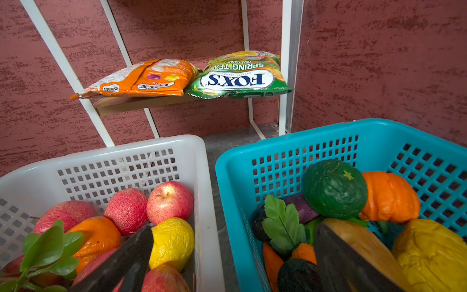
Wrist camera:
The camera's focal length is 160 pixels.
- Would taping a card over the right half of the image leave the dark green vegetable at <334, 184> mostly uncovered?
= no
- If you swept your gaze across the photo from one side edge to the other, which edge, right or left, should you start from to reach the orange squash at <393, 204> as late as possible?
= left
